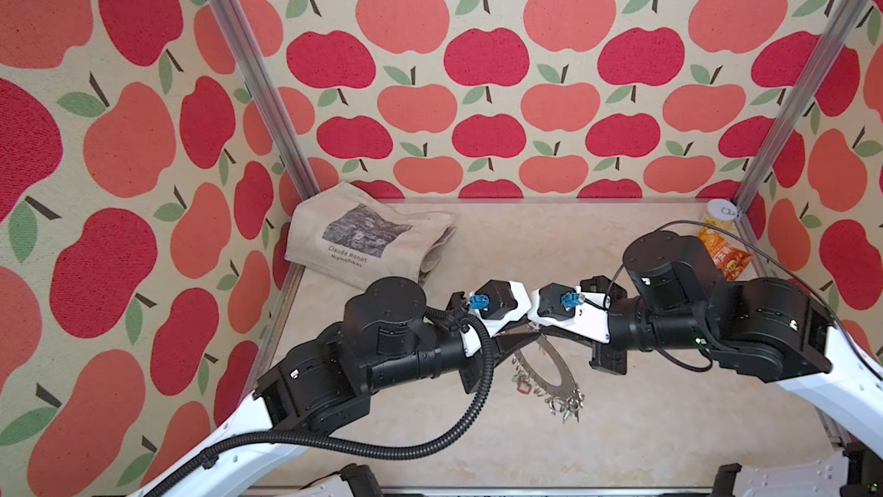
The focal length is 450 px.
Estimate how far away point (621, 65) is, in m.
1.000
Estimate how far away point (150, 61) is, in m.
0.697
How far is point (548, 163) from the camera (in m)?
1.187
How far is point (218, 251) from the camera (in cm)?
87.0
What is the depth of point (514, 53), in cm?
98.0
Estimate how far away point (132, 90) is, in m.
0.664
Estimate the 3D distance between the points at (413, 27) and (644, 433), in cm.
93.4
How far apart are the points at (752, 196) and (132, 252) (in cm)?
136.3
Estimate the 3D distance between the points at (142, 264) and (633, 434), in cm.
87.6
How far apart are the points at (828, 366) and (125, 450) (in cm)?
88.3
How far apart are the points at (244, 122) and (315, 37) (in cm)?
23.7
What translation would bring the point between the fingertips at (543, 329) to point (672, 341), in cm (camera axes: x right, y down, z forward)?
11.7, -1.2, -12.5
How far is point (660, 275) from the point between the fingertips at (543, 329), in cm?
21.1
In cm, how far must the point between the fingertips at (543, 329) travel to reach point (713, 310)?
22.3
